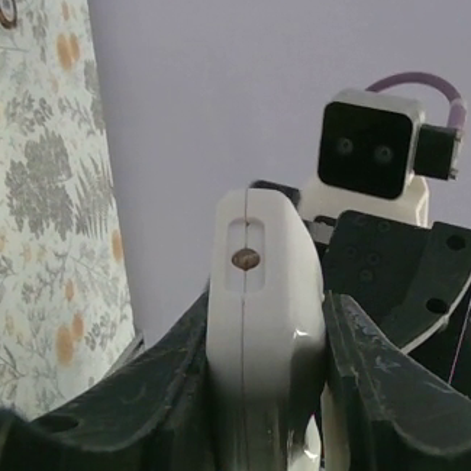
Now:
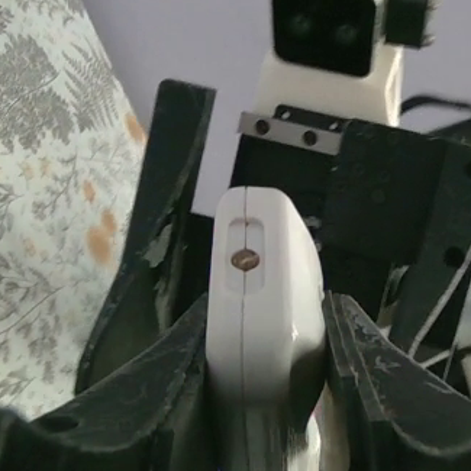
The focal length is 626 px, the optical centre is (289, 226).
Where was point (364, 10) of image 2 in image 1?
moved
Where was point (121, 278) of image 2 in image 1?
moved
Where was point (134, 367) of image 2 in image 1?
on the gripper
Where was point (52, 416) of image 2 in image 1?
on the gripper
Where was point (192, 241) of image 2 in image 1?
hidden
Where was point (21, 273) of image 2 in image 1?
out of view
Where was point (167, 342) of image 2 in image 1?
on the gripper
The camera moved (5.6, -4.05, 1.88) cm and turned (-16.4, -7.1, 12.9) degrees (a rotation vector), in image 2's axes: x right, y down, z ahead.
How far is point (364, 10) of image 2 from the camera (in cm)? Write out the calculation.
In image 1: it moved, so can't triangulate
Depth by eye ≈ 22.8 cm
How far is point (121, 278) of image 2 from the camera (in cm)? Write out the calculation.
In image 1: it moved, so can't triangulate
Depth by eye ≈ 20.0 cm
